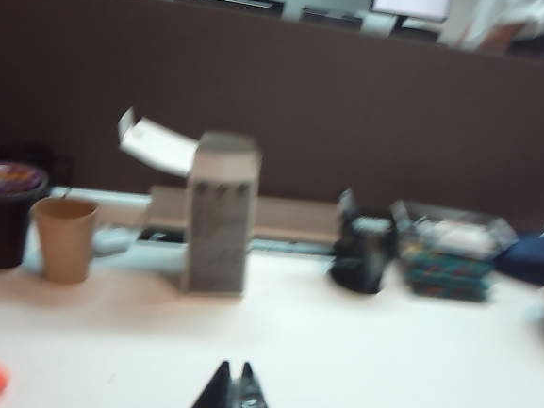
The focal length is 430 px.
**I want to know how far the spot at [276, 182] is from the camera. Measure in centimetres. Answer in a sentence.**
Relative to the camera, the spot at [276, 182] sits at a depth of 79 centimeters.

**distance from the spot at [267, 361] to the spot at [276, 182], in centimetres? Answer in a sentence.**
The distance from the spot at [267, 361] to the spot at [276, 182] is 38 centimeters.

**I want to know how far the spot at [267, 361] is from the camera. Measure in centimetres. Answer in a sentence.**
The spot at [267, 361] has a depth from the camera of 47 centimeters.

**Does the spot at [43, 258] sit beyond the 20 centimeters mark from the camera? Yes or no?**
Yes.

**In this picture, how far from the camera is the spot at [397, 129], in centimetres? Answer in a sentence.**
The depth of the spot at [397, 129] is 76 centimeters.

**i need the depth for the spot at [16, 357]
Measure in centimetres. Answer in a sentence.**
From the look of it, the spot at [16, 357] is 43 centimeters from the camera.

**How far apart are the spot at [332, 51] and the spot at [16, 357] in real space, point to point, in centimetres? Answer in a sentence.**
Measured in 3D, the distance from the spot at [332, 51] to the spot at [16, 357] is 59 centimeters.

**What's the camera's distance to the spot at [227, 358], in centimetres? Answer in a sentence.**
The picture puts the spot at [227, 358] at a depth of 47 centimeters.

